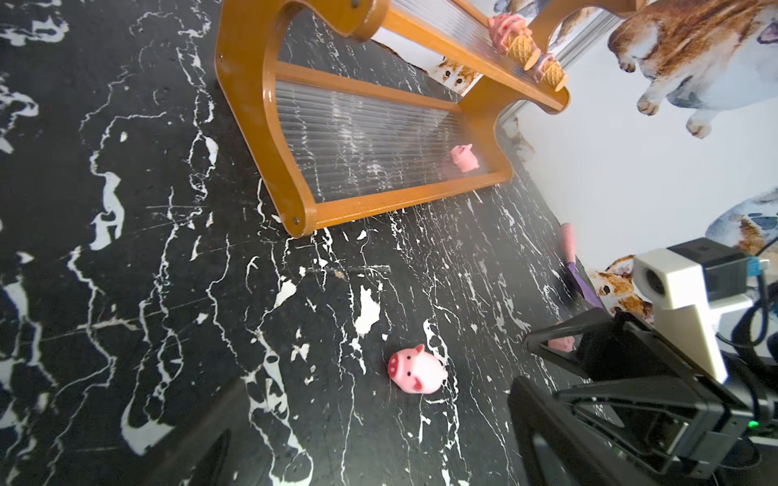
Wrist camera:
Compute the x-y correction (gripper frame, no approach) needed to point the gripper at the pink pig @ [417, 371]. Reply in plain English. In the gripper's own frame, pointing the fingers straight at the pink pig @ [417, 371] calls for a shift of 1.1 inches to the right and 3.8 inches down.
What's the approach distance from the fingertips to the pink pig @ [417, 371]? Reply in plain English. The forward distance from the fingertips along the approach axis to the pink pig @ [417, 371] is 3.3 inches.
